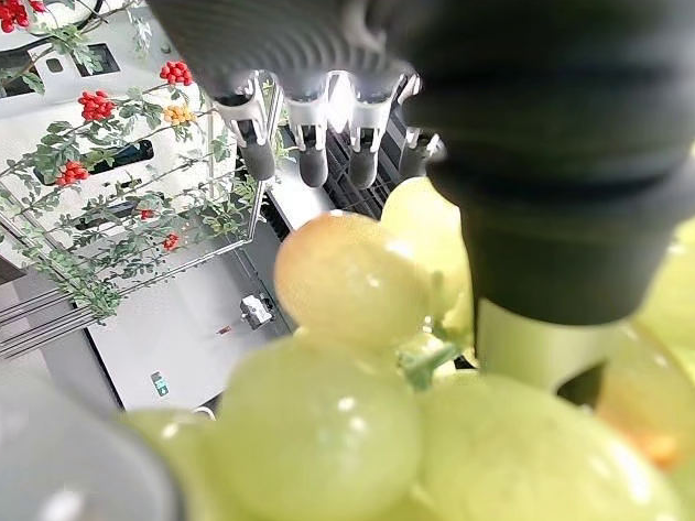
The spot at pixel (344, 380) is how far from the camera, in inches? Roughly is fine.
=> around 4 inches
I'd like the distance from the camera to the spot at pixel (497, 270). (in inches) Roughly is fine.
=> around 3 inches
I wonder if the spot at pixel (556, 285) is further away from the camera than the spot at pixel (50, 395).
=> no
What's the distance from my viewpoint to the spot at pixel (69, 480), in inches? Roughly is fine.
=> around 3 inches
Work out how far the spot at pixel (380, 390) is from the camera's viewpoint. (in inches) Roughly is fine.
=> around 3 inches
